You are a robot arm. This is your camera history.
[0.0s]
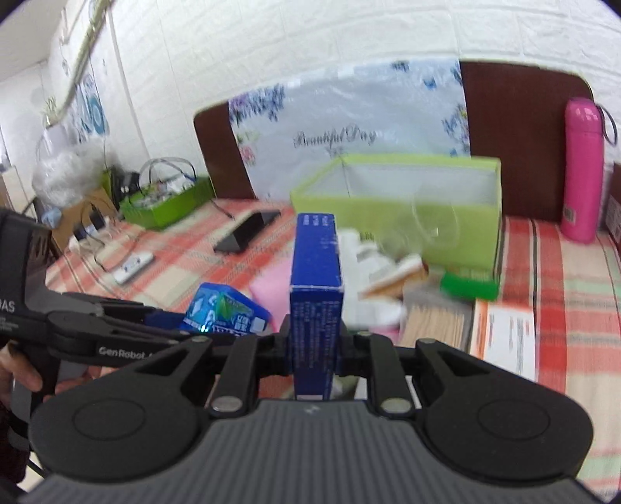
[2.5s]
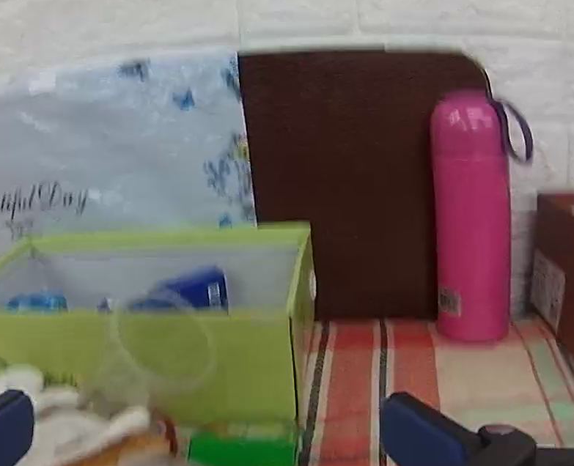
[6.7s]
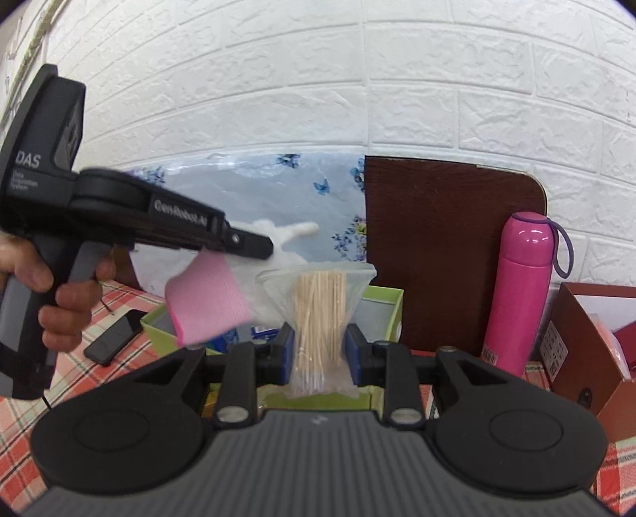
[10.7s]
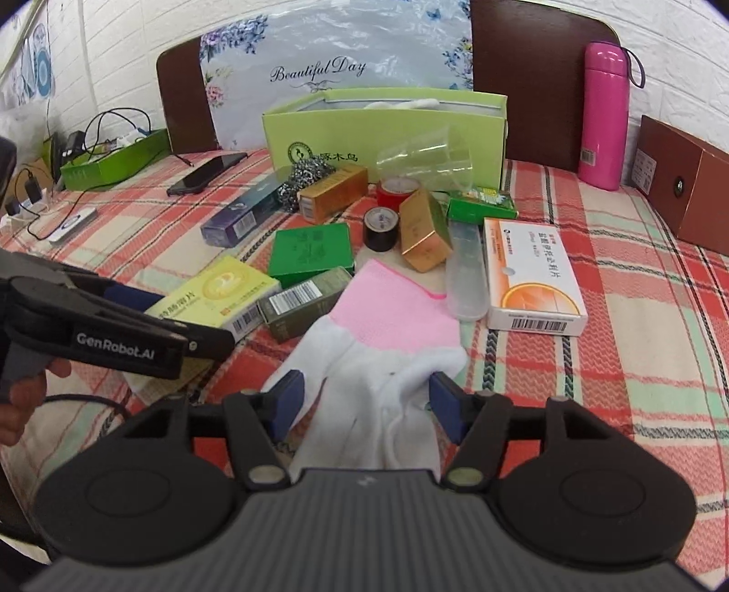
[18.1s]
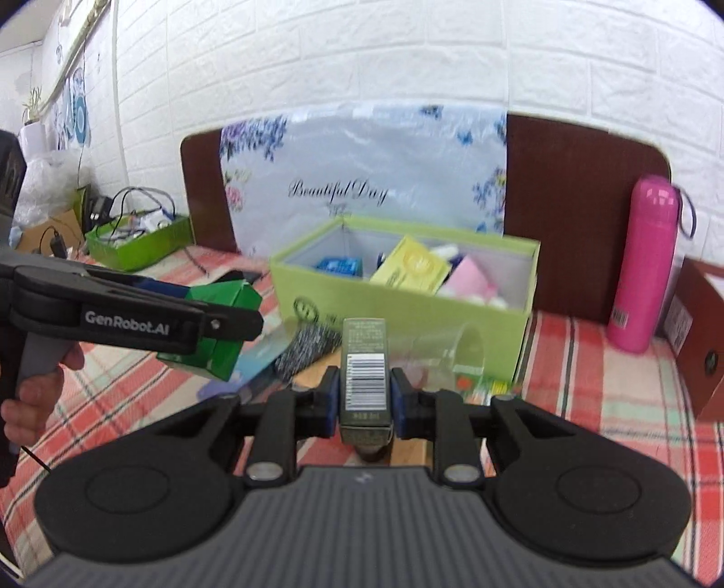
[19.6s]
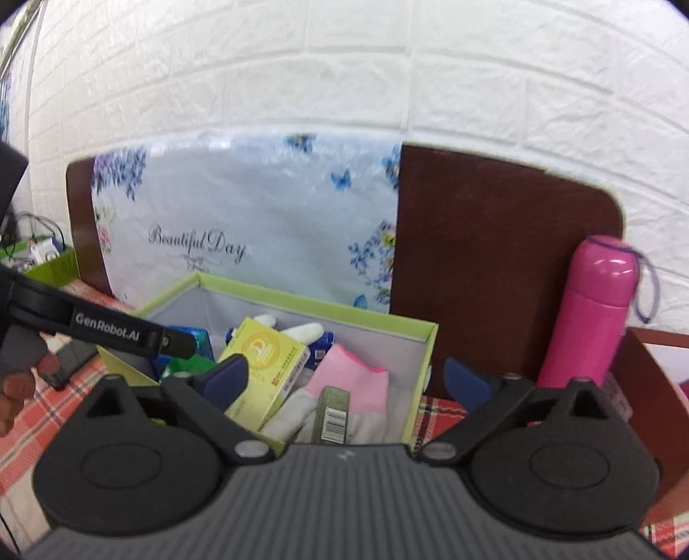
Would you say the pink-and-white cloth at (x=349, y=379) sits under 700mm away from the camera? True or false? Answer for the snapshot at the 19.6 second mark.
True.
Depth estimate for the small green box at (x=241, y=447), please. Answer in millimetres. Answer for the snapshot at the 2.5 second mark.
About 290mm.
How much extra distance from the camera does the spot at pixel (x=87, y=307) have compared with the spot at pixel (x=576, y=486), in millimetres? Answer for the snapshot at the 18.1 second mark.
About 41mm.
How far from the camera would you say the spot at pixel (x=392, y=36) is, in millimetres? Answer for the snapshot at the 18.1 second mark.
About 345mm.
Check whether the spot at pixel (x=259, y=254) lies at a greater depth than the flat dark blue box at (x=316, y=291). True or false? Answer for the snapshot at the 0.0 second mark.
True.
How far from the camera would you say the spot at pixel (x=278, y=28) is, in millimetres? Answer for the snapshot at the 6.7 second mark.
About 288mm.
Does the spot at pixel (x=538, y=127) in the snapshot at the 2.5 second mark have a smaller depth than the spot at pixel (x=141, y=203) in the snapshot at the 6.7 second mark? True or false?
False.
